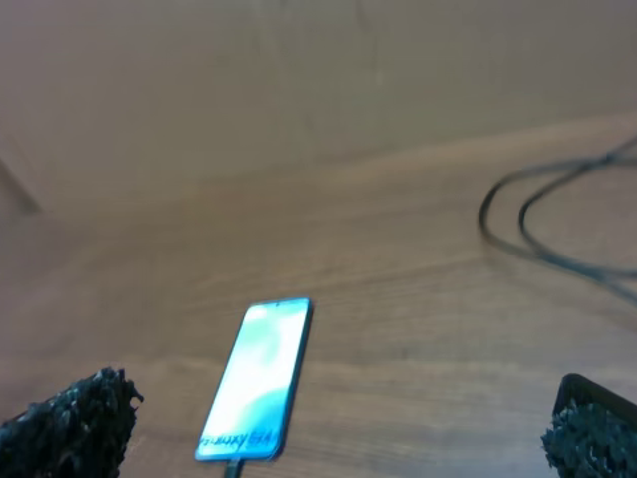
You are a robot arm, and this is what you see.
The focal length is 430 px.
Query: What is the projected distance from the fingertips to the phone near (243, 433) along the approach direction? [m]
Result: 0.173
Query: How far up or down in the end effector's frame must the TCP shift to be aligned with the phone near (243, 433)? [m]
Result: down 0.212
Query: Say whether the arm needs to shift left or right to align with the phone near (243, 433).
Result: left
